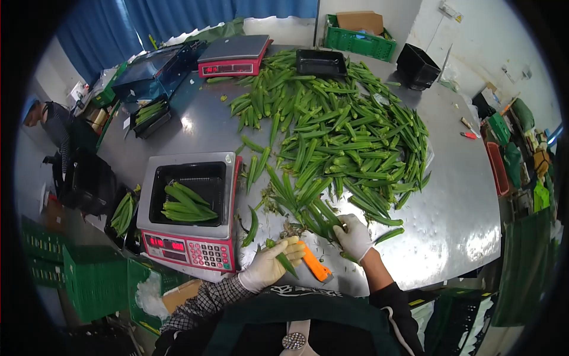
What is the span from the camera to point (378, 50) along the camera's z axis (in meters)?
1.154

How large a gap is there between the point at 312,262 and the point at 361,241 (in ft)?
0.476

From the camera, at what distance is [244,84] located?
67.3 centimetres

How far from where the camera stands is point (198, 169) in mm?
433

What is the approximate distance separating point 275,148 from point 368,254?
0.405 metres

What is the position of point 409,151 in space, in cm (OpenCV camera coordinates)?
(42.5, -10.1, 54.9)

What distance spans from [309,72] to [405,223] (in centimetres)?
65.9

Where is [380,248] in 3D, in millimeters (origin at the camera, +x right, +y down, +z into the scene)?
(269, 207, 472)

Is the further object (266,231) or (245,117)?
(245,117)

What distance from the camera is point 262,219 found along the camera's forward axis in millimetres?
492

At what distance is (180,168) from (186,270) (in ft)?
0.989

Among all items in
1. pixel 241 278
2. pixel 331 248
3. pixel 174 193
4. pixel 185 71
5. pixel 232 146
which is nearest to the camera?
pixel 241 278

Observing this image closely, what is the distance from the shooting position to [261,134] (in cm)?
58.5

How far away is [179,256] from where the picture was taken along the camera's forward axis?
1.300ft

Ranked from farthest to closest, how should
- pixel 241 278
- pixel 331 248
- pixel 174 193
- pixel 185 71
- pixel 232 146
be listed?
pixel 185 71, pixel 232 146, pixel 331 248, pixel 174 193, pixel 241 278

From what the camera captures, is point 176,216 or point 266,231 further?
point 266,231

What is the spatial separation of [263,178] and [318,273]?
0.310m

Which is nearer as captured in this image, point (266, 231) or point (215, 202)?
point (215, 202)

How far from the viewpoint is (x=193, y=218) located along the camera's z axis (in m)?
0.347

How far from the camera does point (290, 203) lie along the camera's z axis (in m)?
0.496

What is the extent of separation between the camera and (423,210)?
0.507m

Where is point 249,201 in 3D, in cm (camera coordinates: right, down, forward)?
(-12.2, 6.5, 51.3)

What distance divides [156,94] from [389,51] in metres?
1.767
